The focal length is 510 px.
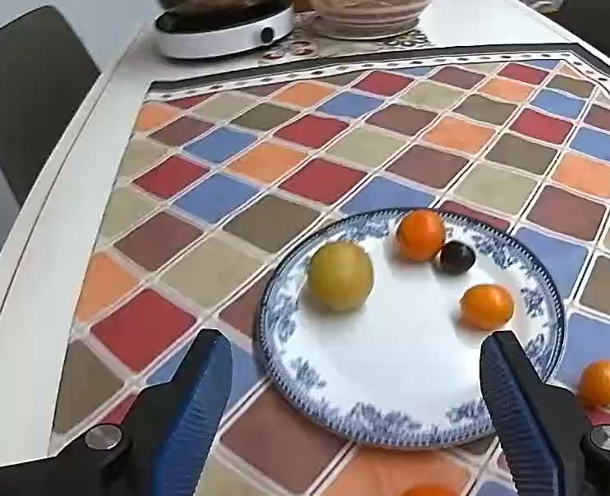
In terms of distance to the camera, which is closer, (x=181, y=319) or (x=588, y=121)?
(x=181, y=319)

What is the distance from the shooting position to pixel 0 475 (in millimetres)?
69

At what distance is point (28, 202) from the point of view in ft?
1.735

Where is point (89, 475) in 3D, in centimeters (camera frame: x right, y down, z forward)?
(-3.6, 3.7, 7.1)

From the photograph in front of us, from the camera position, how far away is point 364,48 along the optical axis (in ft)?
2.494

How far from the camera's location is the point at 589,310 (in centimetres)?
33.3

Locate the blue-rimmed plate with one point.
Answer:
[541,310]

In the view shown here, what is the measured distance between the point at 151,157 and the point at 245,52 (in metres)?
0.336

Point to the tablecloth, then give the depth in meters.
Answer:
(443, 139), 0.530 meters

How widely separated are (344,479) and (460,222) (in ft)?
0.756

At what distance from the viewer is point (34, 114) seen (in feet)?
2.536

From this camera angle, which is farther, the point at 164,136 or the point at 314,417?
the point at 164,136

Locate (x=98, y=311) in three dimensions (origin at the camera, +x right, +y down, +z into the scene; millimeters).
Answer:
(-171, 54, 391)

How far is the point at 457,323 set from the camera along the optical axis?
13.45 inches

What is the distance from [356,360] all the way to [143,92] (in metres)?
0.573

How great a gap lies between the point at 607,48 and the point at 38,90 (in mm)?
1027

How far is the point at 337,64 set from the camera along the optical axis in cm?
71.5

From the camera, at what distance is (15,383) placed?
340mm
